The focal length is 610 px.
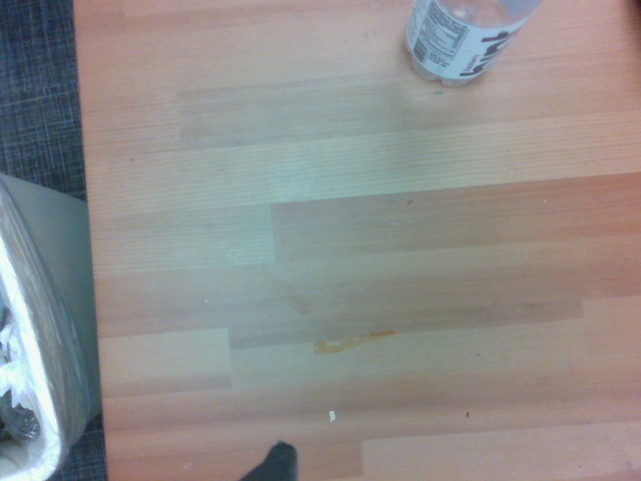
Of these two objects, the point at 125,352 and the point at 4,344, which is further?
the point at 4,344

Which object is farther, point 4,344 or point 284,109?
point 4,344

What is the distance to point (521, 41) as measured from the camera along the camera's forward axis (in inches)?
17.68

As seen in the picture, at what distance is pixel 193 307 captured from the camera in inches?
17.72

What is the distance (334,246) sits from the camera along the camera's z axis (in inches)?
17.68

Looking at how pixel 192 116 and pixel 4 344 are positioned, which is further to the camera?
pixel 4 344

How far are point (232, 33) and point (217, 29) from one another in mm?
12

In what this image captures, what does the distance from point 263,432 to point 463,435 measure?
0.145m

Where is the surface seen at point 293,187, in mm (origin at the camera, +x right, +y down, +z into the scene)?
(-21, -35, 451)

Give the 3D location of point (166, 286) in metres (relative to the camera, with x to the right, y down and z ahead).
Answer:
(-0.115, 0.038, 0.451)

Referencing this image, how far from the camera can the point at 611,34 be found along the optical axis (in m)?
0.447

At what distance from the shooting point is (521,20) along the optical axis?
1.147 ft

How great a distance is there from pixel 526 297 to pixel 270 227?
0.194m

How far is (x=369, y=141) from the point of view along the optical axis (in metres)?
0.450

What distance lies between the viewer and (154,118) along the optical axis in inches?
17.89

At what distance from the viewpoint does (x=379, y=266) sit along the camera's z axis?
1.470 feet

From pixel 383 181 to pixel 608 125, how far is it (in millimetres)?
167

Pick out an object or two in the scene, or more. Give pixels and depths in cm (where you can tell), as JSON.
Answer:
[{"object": "bottle", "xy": [461, 34], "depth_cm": 35.8}, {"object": "trash bin", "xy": [50, 302]}]
